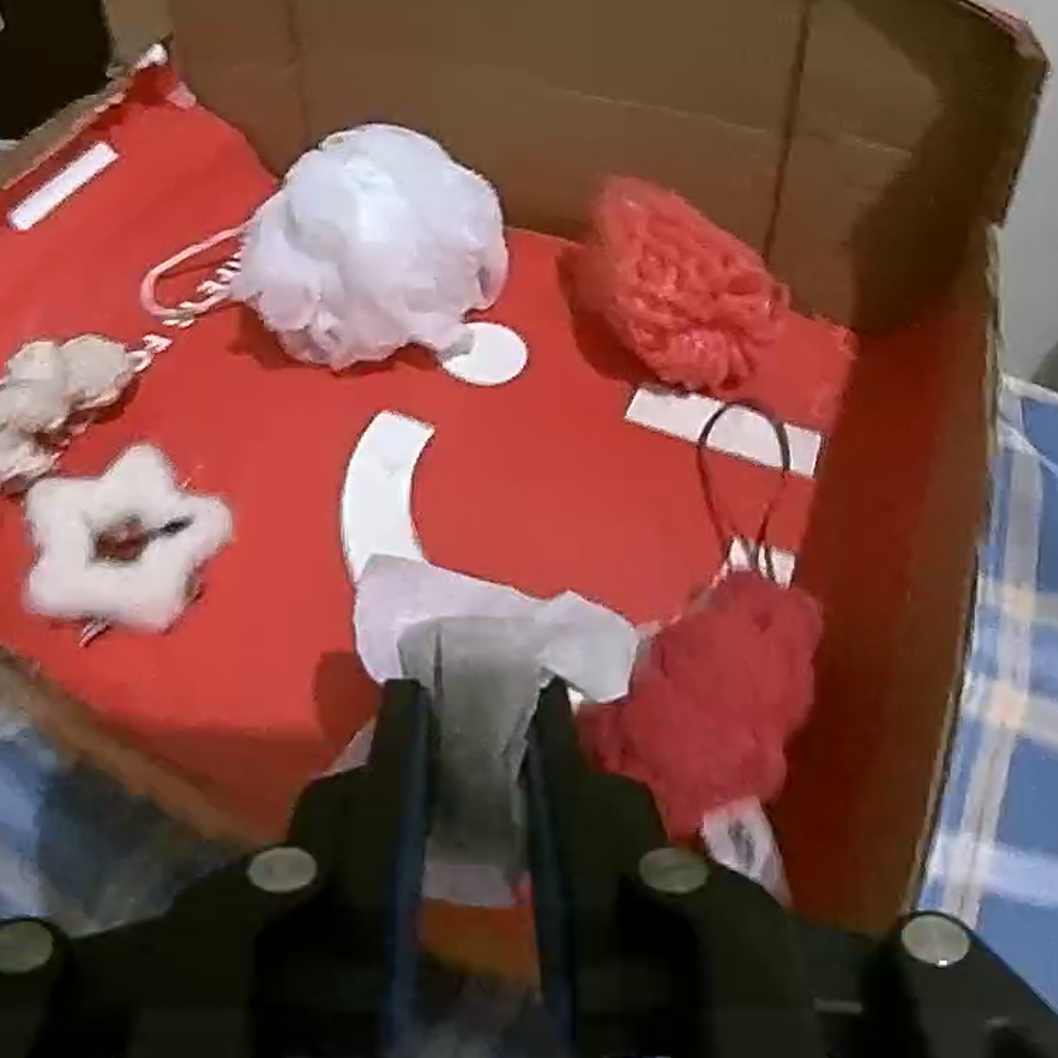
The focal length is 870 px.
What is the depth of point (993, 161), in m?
0.225
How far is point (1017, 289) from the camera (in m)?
1.076
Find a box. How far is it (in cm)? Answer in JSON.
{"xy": [847, 116], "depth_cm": 24.9}
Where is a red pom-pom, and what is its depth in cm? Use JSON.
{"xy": [682, 294], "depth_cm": 26.1}
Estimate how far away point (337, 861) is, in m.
0.081
